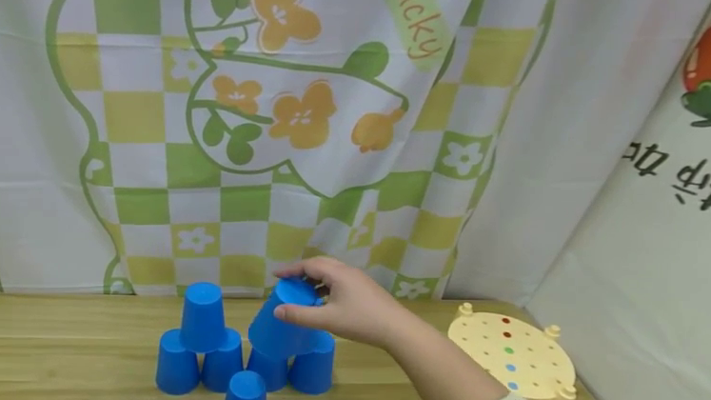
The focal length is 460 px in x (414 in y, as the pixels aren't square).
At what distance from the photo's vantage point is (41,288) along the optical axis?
66.5 cm

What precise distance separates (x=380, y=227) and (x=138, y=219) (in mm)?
369

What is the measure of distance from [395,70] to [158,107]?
288 millimetres

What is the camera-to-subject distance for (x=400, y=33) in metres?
0.547

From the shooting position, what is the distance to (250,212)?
2.168 feet

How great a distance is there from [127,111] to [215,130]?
0.114 meters

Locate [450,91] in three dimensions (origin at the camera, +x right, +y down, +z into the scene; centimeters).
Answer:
(11.7, -15.3, 64.7)

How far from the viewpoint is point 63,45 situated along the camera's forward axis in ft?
1.551

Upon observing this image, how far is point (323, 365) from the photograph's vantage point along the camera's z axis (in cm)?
60.6

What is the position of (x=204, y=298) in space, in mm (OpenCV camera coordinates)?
(-176, 129, 516)

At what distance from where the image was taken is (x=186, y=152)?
57.8 centimetres

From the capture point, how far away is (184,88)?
0.543 m

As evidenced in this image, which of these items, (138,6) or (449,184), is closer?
(138,6)

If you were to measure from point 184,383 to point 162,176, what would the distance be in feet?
1.019

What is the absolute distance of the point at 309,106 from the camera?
58.5 cm

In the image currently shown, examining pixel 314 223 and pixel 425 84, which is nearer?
pixel 425 84

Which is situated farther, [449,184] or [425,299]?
[425,299]

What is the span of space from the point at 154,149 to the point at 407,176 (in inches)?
14.00

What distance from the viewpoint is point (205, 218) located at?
0.643 m

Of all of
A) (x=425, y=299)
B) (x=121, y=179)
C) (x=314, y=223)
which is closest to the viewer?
(x=121, y=179)

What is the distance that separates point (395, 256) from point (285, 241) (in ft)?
0.646

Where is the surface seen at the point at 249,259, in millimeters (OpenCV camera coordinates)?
(-162, 102, 694)

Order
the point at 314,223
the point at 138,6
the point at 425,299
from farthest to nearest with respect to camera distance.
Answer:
the point at 425,299, the point at 314,223, the point at 138,6
